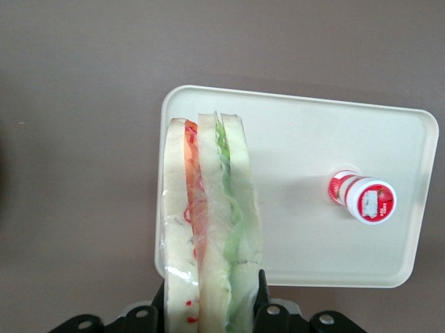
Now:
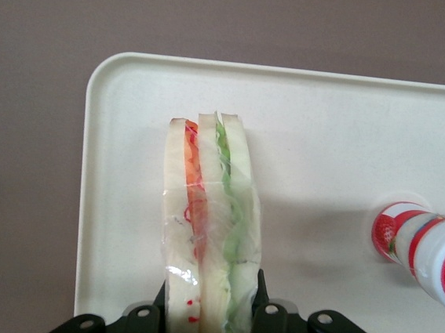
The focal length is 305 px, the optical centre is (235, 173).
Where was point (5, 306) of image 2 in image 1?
[110, 240]
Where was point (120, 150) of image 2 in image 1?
hidden
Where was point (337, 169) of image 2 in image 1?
[308, 152]
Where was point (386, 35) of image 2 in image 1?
[337, 73]
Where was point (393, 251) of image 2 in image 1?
[338, 197]
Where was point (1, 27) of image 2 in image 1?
[105, 68]
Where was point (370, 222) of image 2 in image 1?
[326, 182]
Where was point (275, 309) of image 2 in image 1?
on the gripper
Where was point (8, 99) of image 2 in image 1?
[109, 112]
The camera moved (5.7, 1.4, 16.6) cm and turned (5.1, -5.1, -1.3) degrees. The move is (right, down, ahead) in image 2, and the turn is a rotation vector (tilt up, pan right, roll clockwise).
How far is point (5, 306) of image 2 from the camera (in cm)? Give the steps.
Match in image 1: (110, 240)
Lens distortion: small
Corrected for the turn = (110, 240) rotated by (-5.1, 5.1, 1.3) degrees = (136, 264)
Shift in x = 136 - 5 = 131 px
Pixels from centre = 136 - 235 = -99 px
Depth = (focal length * move right - pixels from centre * move ahead) / shift = (305 * 5.7 - (-99) * 16.6) / 131 = (1738.5 - (-1643.4)) / 131 = 3381.9 / 131 = 25.8 cm
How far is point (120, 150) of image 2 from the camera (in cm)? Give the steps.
Match in image 1: hidden, so can't triangulate
Estimated depth ~ 24.1 cm
